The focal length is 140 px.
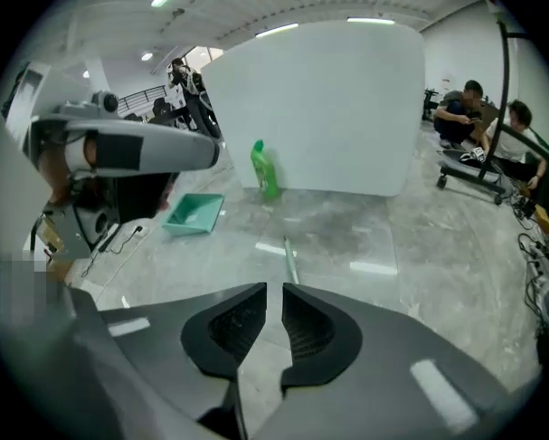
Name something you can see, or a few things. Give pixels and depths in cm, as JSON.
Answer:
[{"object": "handle", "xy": [288, 263], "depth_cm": 37.5}]

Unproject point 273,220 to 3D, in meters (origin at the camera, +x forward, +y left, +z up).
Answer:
(0.505, 0.003, -0.002)

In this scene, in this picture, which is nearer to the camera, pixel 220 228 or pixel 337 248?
pixel 337 248

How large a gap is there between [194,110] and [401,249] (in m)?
3.234

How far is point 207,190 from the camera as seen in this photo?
79.0cm

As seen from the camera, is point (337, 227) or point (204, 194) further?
point (204, 194)

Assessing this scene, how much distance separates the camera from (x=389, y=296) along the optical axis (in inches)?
9.39

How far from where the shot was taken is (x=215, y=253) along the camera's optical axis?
0.461 m

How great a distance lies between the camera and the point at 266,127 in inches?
17.28

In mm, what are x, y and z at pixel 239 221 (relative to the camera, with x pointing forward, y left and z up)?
(544, 142, -5)

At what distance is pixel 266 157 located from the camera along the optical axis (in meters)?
0.486

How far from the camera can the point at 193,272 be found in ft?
1.408

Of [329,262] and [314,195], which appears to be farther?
[314,195]

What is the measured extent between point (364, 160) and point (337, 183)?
0.130 m

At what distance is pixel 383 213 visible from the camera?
0.387m

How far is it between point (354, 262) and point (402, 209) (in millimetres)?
280

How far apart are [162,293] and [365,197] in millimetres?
841

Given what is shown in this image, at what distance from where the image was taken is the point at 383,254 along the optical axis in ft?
0.995
